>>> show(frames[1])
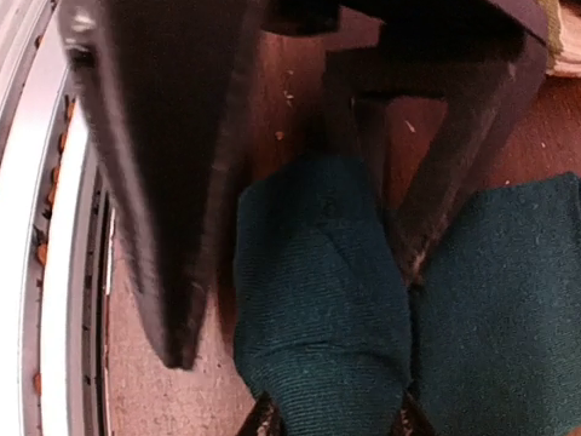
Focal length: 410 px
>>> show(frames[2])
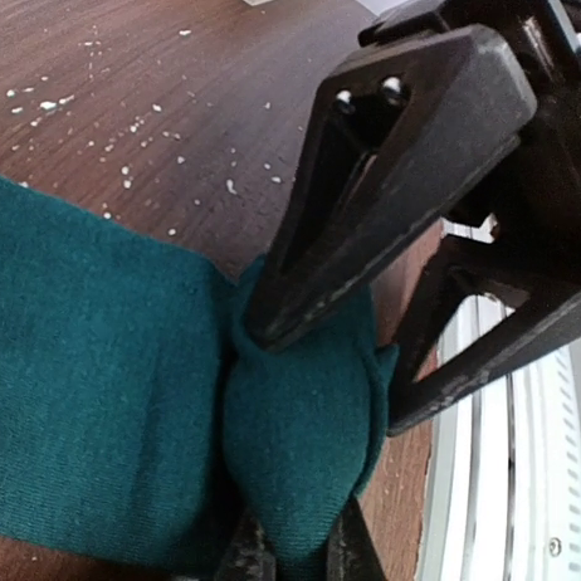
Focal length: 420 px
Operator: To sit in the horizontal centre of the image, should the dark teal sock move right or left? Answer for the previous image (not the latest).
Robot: left
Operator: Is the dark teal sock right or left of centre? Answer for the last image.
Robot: left
